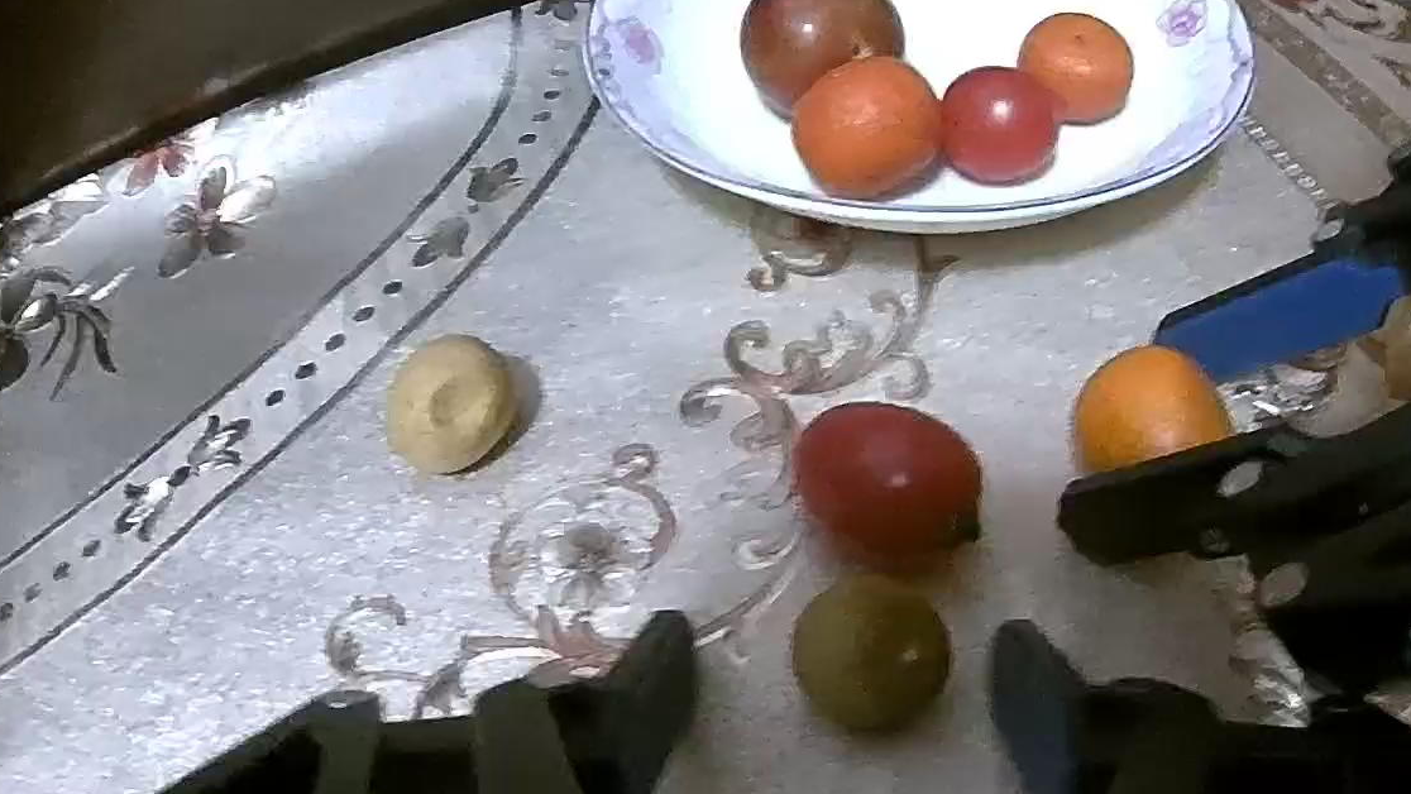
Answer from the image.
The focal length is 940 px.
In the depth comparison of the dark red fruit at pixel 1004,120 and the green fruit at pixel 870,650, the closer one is the green fruit.
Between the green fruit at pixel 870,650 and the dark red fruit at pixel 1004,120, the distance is 13 centimeters.
